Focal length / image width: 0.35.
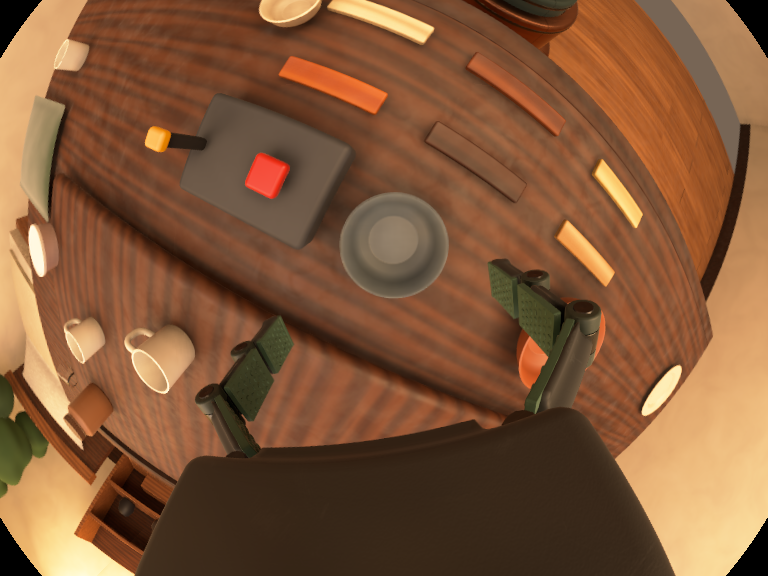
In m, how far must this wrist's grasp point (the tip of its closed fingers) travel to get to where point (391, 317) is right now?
0.178

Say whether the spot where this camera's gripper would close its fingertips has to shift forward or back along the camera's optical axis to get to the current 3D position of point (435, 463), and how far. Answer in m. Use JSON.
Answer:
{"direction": "back", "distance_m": 0.133}

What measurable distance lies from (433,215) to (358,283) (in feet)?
0.339

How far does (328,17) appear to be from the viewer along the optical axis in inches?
7.97

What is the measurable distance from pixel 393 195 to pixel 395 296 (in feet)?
0.343

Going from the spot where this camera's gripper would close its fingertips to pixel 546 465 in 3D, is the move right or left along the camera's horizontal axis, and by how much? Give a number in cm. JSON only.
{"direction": "right", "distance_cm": 2.4}

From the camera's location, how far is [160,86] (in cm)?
21.6

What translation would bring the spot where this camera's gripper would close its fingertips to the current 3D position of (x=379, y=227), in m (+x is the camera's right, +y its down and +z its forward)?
(-0.005, -0.079, 0.127)

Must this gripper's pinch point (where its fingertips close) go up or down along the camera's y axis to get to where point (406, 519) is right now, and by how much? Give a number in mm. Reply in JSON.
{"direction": "down", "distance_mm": 22}

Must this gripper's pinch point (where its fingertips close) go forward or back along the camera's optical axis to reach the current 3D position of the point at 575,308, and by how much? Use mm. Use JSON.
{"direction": "back", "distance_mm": 84}

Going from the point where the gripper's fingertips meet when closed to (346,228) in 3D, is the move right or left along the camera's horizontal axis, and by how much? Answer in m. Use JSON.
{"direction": "left", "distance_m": 0.037}

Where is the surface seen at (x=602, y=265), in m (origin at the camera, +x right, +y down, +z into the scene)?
(0.321, -0.033, 0.305)

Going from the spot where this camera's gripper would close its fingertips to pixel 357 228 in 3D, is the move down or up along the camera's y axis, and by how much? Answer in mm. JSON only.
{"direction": "up", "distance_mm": 76}

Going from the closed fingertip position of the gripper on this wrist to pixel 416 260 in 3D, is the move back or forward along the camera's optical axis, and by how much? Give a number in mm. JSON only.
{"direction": "forward", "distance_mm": 136}

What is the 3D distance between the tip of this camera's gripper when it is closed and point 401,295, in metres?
0.116

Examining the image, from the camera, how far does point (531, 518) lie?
0.023 m

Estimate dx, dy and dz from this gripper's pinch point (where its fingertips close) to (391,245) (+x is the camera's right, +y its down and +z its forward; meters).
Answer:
(0.008, -0.060, 0.134)

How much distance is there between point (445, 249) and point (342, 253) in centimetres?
10.4

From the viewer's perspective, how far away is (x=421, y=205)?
0.255m

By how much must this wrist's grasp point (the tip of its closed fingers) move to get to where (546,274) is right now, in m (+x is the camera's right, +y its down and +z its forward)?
(0.081, -0.018, -0.051)
